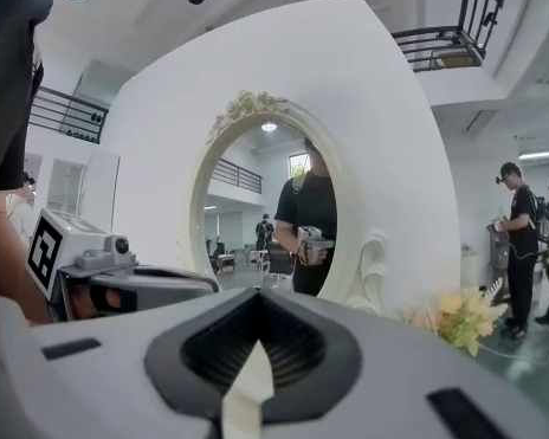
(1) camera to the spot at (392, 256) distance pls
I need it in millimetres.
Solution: around 310 millimetres
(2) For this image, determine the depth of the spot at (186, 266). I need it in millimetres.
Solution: around 561 millimetres
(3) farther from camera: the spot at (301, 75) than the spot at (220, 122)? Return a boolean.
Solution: false
